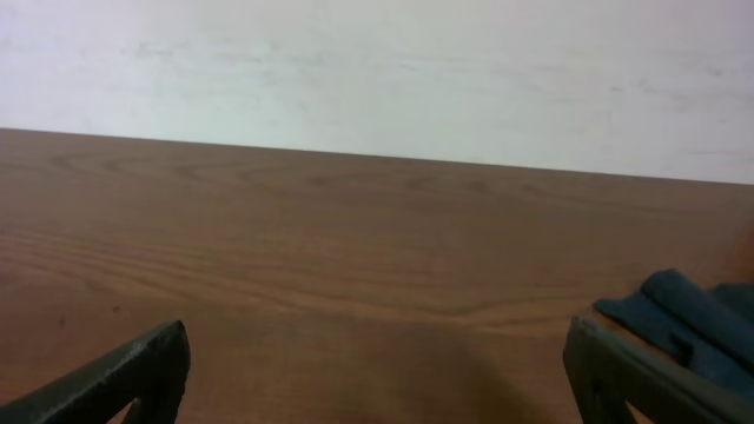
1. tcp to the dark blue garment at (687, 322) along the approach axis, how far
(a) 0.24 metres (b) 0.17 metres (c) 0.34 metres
(b) 0.17 metres
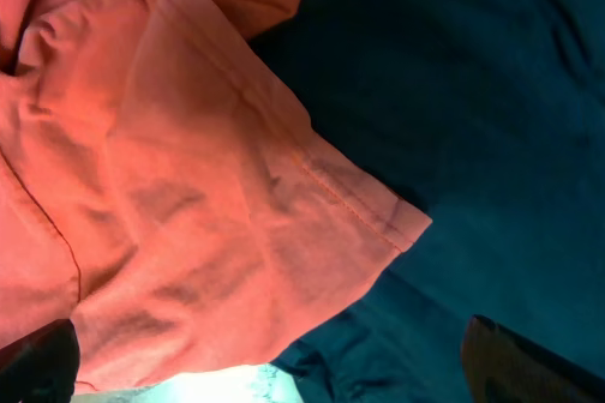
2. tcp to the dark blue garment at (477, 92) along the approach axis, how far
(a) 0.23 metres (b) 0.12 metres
(b) 0.12 metres
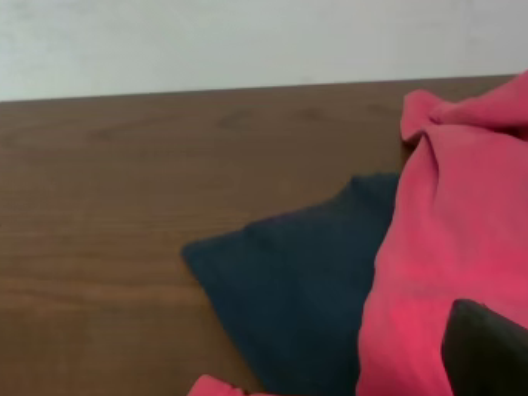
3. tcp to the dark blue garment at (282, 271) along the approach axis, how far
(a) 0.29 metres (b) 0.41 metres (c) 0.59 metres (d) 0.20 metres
(d) 0.20 metres
